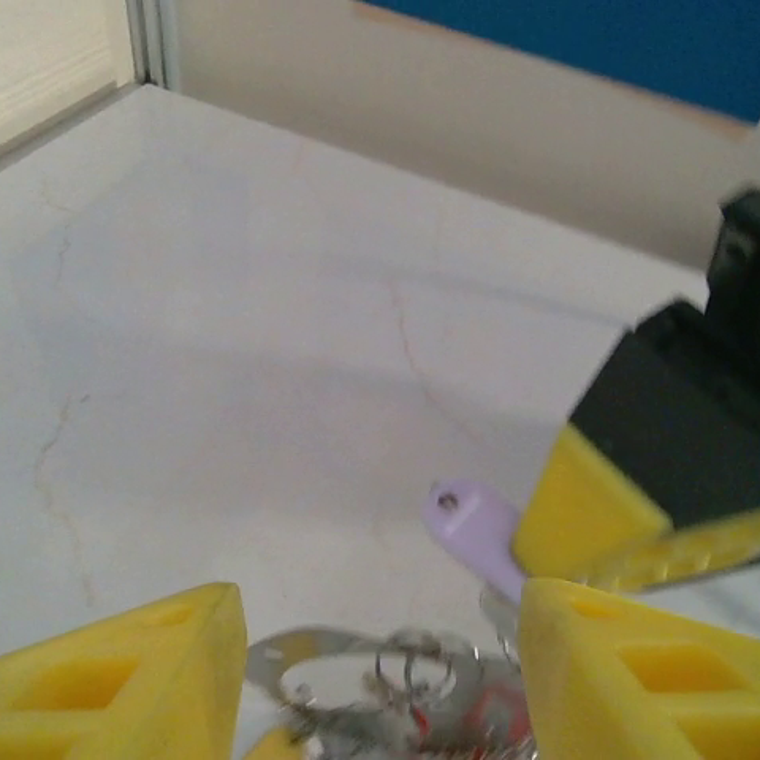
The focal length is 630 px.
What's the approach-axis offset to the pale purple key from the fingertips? Estimated 0.071 m.
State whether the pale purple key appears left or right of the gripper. That's right.
